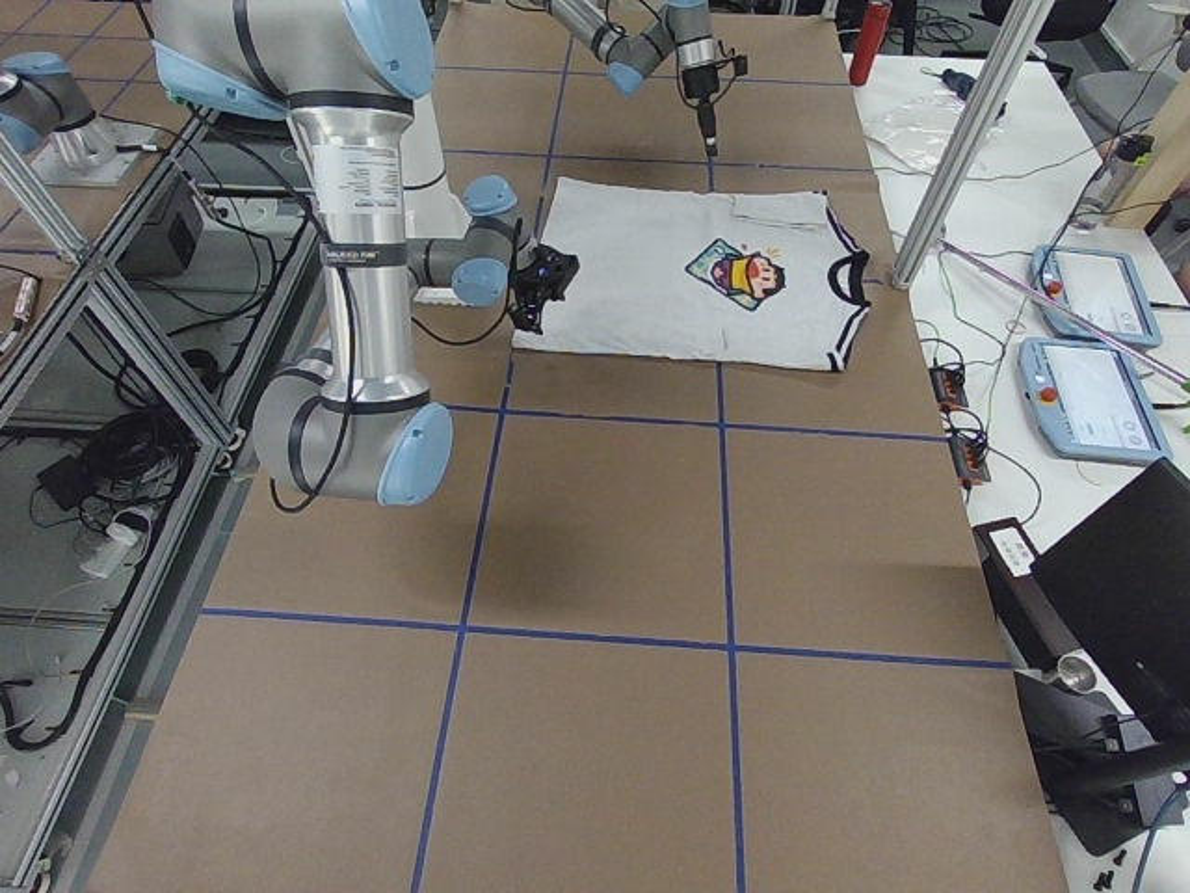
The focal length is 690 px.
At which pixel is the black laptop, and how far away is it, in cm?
(1116, 585), 87.8 cm
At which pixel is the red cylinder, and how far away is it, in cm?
(874, 28), 196.9 cm
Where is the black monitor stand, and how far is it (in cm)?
(1096, 759), 97.5 cm
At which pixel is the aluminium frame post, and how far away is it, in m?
(1019, 28), 1.015 m
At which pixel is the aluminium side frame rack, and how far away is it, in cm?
(136, 350), 173.1 cm
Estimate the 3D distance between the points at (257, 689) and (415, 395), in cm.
55.0
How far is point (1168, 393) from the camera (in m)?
1.410
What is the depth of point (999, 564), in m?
1.119
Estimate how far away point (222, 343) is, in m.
2.306
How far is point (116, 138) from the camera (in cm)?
174.2
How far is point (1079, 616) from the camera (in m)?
0.950
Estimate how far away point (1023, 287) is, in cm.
157.0
